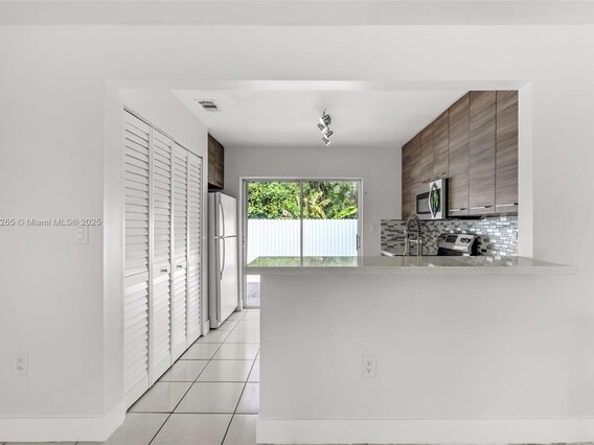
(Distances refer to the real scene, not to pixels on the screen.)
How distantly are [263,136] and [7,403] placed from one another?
3.59m

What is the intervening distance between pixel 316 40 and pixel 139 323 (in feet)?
7.12

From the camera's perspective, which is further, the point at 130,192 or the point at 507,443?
the point at 130,192

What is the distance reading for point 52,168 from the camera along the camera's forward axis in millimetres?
2176

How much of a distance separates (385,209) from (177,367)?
351 centimetres

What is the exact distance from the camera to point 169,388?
297cm

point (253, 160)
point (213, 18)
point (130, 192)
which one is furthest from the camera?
point (253, 160)

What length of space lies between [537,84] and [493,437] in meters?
1.94

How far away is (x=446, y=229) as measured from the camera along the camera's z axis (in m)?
4.60

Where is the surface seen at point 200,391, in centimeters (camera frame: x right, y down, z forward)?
(-70, 123, 290)

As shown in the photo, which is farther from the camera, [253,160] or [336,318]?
[253,160]

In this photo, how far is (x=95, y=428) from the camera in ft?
7.16

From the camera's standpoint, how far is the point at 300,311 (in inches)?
87.0

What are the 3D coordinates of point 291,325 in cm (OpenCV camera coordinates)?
(-3, 57, 221)

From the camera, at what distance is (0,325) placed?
2.17m

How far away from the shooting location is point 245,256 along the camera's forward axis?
5801 mm

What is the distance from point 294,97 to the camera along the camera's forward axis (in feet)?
11.1

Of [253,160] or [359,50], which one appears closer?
[359,50]

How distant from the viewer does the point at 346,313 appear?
221 centimetres

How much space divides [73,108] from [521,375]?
9.37 feet

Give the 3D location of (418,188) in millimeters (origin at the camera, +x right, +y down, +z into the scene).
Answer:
(1444, -403, 4700)

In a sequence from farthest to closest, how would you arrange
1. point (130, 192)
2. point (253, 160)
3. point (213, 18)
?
1. point (253, 160)
2. point (130, 192)
3. point (213, 18)

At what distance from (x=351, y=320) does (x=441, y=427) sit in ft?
2.49
